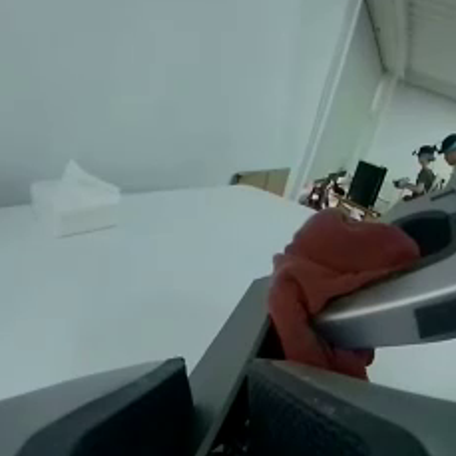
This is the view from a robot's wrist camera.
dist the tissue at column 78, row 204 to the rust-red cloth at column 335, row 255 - 32.8 centimetres
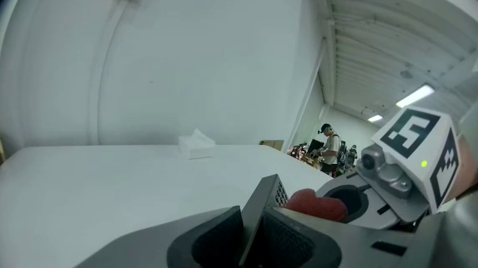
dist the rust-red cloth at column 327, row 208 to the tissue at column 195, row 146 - 37.3 centimetres
